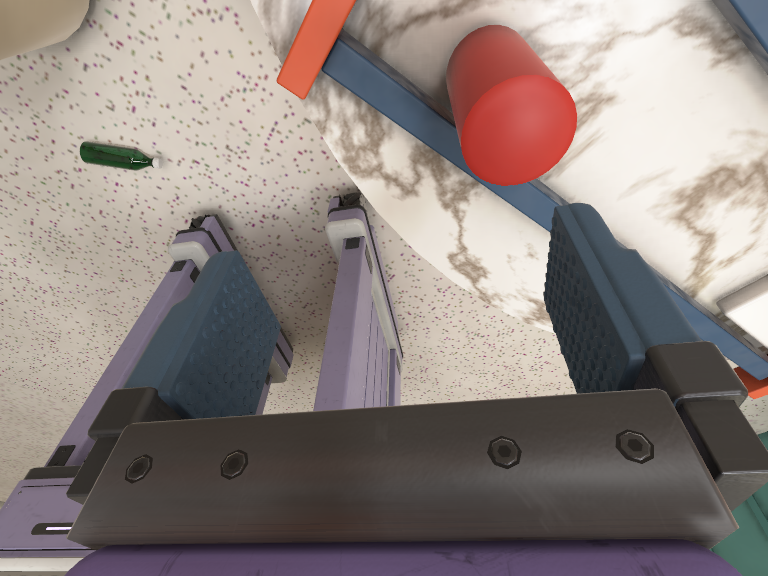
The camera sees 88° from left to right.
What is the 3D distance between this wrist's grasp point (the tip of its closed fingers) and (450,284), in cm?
134.6

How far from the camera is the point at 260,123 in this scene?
3.497ft

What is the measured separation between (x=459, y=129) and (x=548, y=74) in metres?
0.05

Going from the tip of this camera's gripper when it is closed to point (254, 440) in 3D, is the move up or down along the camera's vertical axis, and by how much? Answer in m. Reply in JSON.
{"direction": "down", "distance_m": 0.030}

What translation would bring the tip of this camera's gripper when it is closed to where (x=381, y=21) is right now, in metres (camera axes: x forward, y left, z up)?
(0.120, 0.006, 0.164)

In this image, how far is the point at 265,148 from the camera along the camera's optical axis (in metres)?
1.11

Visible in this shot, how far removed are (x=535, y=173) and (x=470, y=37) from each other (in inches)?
4.19

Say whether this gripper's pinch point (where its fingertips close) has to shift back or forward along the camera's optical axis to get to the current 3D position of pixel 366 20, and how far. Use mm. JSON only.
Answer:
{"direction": "forward", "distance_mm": 120}

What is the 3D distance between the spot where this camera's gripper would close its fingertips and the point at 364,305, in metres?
0.84

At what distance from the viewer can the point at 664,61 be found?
26.2 cm

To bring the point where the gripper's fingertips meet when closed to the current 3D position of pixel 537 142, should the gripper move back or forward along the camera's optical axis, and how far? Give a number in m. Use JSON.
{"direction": "forward", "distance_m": 0.067}

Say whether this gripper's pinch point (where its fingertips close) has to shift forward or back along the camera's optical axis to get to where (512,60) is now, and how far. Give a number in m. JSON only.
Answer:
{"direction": "forward", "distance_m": 0.065}

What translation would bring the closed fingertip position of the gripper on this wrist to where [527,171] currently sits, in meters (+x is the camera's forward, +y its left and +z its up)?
(0.078, -0.071, 0.057)

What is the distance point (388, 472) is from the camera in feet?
0.20

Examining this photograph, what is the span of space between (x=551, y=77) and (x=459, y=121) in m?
0.05

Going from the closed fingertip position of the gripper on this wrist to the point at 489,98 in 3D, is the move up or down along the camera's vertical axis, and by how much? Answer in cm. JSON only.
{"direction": "up", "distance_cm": 8.4}

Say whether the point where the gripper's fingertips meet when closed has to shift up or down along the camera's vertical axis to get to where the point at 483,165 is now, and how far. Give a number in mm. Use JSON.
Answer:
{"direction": "up", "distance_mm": 60}

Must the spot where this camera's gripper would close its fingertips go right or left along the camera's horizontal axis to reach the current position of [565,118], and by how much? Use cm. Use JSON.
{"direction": "right", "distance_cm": 8.2}

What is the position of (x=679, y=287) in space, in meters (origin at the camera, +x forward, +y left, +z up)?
(0.401, -0.298, 0.001)

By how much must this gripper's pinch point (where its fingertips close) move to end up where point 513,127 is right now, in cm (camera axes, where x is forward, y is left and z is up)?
(6.2, -5.9, 7.4)
